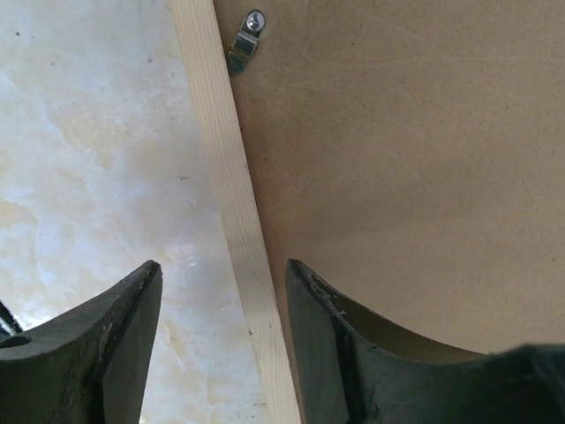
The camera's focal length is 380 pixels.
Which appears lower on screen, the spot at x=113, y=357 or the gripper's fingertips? In the photo, the spot at x=113, y=357 appears lower than the gripper's fingertips.
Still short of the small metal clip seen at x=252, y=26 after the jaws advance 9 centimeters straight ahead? no
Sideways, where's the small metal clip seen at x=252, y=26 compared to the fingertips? Taken left-right from the claw, the small metal clip seen at x=252, y=26 is located 1.1 centimeters to the right.
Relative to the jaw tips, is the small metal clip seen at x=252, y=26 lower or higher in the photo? The small metal clip seen at x=252, y=26 is higher in the photo.
